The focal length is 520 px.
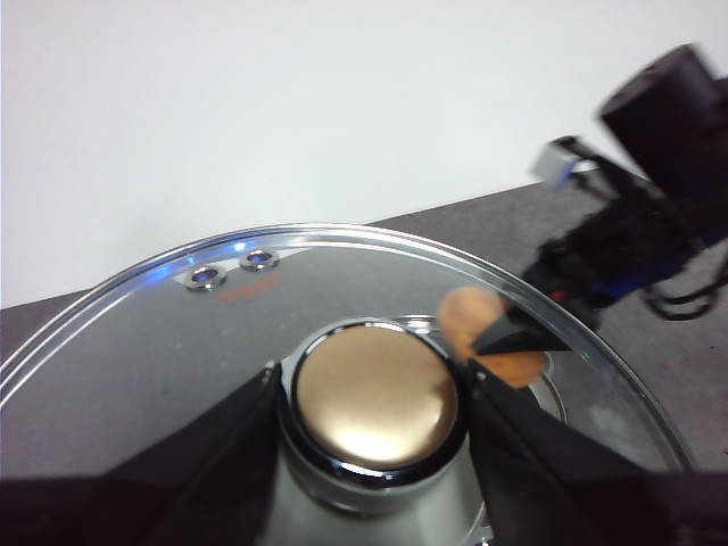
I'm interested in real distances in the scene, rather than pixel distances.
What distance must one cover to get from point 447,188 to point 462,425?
0.936m

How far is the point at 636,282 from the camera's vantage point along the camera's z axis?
0.356 metres

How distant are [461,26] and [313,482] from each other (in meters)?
0.852

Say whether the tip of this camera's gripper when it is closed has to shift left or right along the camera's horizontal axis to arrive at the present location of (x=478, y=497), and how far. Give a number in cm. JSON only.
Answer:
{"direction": "right", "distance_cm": 2.7}

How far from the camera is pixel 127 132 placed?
730mm

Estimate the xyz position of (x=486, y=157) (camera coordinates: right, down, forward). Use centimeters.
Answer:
(22.3, -22.8, 101.2)

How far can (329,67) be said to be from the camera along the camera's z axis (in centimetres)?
78.3

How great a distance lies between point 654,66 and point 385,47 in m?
0.561

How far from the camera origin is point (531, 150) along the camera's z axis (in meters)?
1.049

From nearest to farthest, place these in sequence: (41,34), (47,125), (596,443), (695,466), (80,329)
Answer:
(596,443) < (695,466) < (80,329) < (41,34) < (47,125)

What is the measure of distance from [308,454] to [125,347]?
134mm

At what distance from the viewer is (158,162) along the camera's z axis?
0.770m

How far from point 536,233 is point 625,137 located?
0.634 meters

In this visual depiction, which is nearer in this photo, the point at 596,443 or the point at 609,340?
the point at 596,443

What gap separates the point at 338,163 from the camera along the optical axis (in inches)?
35.04

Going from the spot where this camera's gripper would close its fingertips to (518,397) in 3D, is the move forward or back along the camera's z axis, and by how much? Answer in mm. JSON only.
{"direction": "back", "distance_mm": 27}

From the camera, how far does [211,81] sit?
732mm

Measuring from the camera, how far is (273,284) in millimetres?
231

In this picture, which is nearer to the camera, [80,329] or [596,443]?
[596,443]

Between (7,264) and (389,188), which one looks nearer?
(7,264)

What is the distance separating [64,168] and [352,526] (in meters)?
0.769

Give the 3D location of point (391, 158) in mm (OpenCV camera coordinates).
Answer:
(35, -207, 926)

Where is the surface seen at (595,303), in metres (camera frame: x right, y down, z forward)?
(0.162, 0.021, 0.378)

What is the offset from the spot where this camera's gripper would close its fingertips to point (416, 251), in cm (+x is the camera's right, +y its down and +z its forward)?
(2.2, -3.8, 12.2)

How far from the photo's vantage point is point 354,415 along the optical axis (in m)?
0.109

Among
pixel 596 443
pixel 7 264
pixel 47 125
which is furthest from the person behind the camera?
pixel 7 264

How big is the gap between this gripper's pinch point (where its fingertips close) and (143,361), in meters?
0.115
